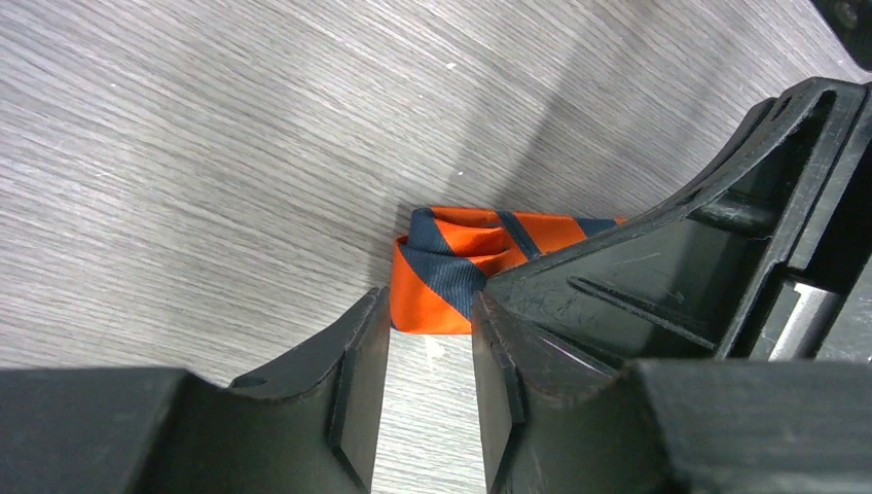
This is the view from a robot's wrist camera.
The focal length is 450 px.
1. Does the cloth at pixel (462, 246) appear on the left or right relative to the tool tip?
right
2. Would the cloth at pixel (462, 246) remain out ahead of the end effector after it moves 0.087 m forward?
no
